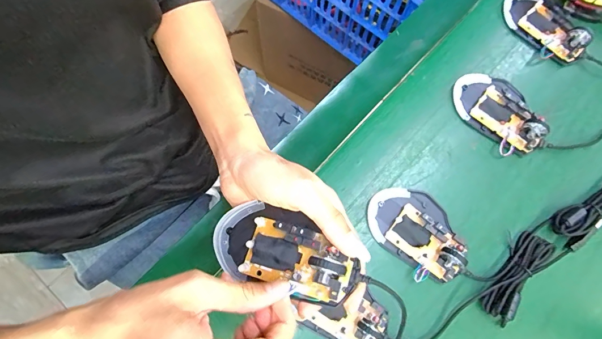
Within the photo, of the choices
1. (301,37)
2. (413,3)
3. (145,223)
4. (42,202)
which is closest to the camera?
(42,202)

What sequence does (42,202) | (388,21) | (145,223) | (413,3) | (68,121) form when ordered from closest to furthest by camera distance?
(68,121) → (42,202) → (145,223) → (413,3) → (388,21)

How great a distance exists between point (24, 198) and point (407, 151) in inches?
15.08

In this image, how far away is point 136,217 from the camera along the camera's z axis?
386 millimetres

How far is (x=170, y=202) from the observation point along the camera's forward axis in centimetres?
39.5

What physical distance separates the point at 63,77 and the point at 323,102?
0.25 m

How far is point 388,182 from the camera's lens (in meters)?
0.38

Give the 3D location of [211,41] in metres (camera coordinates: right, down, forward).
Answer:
(-0.087, -0.125, 0.332)

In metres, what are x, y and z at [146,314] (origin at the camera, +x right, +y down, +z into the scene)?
(-0.088, 0.083, 0.195)

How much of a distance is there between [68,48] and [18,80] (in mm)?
41

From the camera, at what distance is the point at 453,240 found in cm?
35.1

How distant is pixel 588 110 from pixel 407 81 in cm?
21.7

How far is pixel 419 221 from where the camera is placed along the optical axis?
0.36m

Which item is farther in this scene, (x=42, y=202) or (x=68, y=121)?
(x=42, y=202)

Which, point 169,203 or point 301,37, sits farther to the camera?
point 301,37

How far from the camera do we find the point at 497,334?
340 millimetres

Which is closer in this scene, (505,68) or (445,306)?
(445,306)

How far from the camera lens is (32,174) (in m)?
0.27

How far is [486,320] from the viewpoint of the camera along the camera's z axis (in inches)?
13.52

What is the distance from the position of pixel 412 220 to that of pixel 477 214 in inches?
2.90

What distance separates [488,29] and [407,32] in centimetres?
10.4

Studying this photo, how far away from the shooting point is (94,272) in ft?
1.27

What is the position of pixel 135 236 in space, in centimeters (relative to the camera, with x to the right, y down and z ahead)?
(-19.2, 7.7, 39.5)
